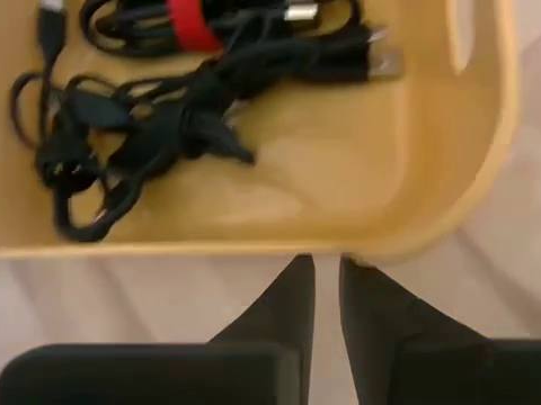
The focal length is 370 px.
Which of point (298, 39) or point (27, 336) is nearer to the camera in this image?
point (298, 39)

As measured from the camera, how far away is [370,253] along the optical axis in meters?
0.10

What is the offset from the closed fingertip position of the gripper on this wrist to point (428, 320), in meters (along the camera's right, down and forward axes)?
(0.011, 0.002, -0.045)

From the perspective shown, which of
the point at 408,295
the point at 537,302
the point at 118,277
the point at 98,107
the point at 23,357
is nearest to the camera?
the point at 23,357

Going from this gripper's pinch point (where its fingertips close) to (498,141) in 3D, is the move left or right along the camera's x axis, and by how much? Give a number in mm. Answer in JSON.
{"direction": "right", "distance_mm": 43}

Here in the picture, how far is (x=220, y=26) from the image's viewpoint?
0.504ft

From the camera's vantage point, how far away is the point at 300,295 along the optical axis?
7.5cm

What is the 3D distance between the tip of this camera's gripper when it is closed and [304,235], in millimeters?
43

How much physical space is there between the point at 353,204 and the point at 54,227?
0.464 ft

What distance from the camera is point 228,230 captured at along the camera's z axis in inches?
6.34

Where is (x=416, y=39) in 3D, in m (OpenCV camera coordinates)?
(0.058, -0.065, 0.142)

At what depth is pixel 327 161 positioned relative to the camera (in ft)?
0.50

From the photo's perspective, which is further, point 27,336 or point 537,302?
point 27,336

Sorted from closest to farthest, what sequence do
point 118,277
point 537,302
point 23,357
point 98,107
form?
1. point 23,357
2. point 537,302
3. point 98,107
4. point 118,277

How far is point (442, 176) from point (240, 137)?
3.36 inches

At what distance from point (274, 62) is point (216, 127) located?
3.6cm

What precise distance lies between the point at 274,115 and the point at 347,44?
0.137 feet

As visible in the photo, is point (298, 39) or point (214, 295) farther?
point (214, 295)

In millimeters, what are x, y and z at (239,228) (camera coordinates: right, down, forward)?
(-13, 12, 160)

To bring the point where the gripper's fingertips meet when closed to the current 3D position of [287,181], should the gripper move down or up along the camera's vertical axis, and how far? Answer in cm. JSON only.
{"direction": "up", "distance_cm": 2.8}

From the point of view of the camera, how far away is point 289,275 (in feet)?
0.28

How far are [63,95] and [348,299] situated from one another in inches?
6.14

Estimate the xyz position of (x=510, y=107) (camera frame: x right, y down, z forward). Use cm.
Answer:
(6.3, -2.5, 9.1)

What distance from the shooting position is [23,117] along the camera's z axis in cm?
18.0

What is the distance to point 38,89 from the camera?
187 millimetres

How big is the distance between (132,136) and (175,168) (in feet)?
0.07

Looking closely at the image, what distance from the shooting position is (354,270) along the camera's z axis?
3.49 inches
